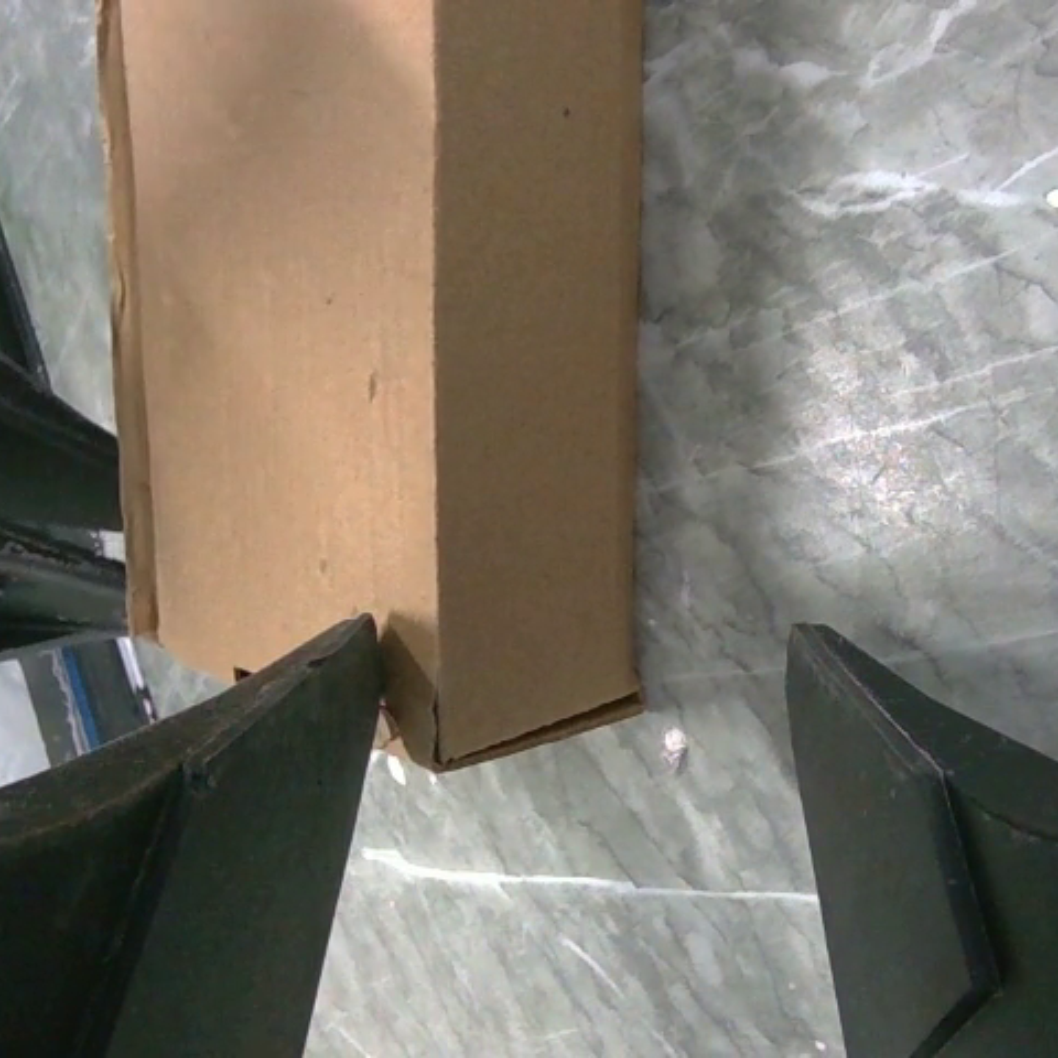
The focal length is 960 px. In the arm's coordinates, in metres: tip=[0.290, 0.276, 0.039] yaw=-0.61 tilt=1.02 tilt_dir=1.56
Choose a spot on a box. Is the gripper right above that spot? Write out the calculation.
Box: pixel (375, 148)
Spot straight below the gripper: (702, 619)
Offset right in the image ≈ -0.019 m
Offset up in the image ≈ 0.073 m
Image right, in the arm's axes = (cos(yaw), sin(yaw)) = (cos(-0.61), sin(-0.61)) = (0.820, -0.573)
Image up, in the arm's axes = (-sin(yaw), cos(yaw)) = (0.573, 0.820)
Move = offset right × image right + offset up × image up = -0.019 × (0.820, -0.573) + 0.073 × (0.573, 0.820) = (0.026, 0.071) m
Target = tip + move = (0.290, 0.276) + (0.026, 0.071) = (0.316, 0.347) m
Length of the move = √(0.026² + 0.071²) = 0.076 m
Lined up (within 0.02 m)? 0.076 ≥ 0.02, so no
